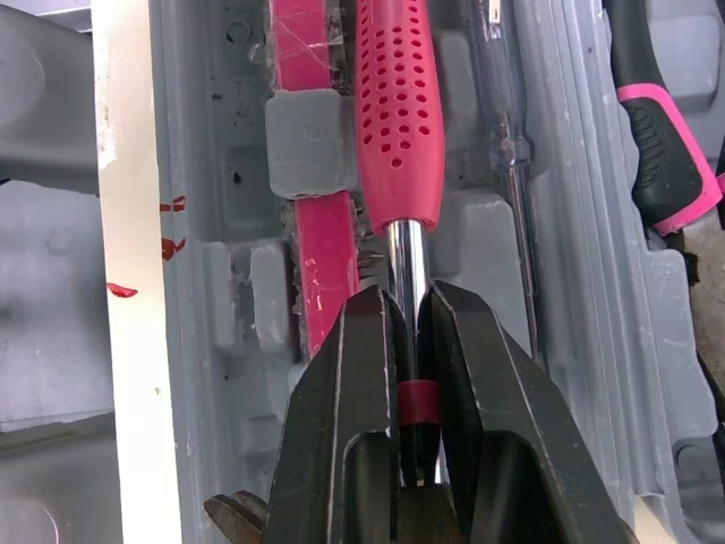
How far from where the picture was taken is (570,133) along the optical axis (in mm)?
121

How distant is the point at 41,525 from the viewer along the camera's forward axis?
21.8 cm

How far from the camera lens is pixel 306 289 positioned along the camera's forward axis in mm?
123

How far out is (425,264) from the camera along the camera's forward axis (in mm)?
96

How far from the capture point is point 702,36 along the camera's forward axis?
0.135 metres

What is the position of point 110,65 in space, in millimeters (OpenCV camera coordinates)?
(-86, -70, 152)

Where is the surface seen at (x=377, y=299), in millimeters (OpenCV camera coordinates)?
(3, 6, 85)

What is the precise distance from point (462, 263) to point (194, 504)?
99 millimetres

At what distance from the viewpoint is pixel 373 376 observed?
6.4cm

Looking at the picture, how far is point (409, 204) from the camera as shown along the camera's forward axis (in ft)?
0.322

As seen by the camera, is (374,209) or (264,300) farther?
(264,300)

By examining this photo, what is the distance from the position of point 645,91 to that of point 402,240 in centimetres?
8.7

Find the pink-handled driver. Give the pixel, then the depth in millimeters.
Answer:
(399, 112), 105 millimeters

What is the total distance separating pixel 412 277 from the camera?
93mm

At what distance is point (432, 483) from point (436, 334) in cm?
2.6

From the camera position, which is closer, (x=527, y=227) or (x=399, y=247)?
(x=399, y=247)

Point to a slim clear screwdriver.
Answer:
(504, 147)

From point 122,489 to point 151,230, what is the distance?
0.275ft

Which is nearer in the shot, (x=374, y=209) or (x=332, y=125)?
(x=374, y=209)
